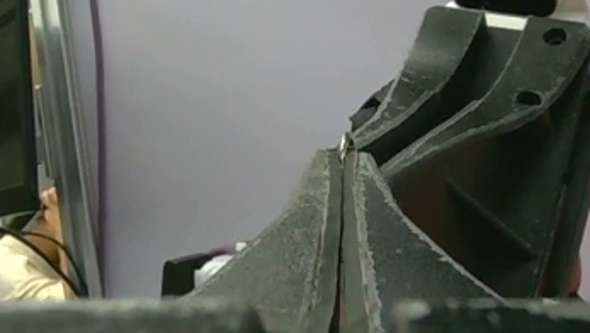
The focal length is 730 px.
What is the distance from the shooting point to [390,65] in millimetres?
772

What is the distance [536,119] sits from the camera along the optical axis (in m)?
0.214

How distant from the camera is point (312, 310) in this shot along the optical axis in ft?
0.252

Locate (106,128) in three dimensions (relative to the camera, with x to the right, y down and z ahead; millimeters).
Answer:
(-203, -43, 814)

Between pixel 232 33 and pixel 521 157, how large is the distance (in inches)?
23.96

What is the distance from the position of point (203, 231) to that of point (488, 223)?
62.9 centimetres

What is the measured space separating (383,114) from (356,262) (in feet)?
0.346

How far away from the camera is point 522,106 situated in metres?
0.205

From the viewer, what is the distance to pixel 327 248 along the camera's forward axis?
97 millimetres

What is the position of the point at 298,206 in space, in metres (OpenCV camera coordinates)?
(0.001, 0.006, 0.114)

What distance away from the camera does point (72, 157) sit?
0.794 m

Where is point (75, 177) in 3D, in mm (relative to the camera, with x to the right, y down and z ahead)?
(-228, 10, 794)

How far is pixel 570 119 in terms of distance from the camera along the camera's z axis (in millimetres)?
222

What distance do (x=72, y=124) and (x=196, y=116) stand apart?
130 mm

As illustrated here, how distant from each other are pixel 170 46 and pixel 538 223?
2.103 ft

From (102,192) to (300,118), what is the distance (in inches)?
8.96

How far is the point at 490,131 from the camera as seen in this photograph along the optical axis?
0.190 metres

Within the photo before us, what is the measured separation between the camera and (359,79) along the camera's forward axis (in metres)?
0.777
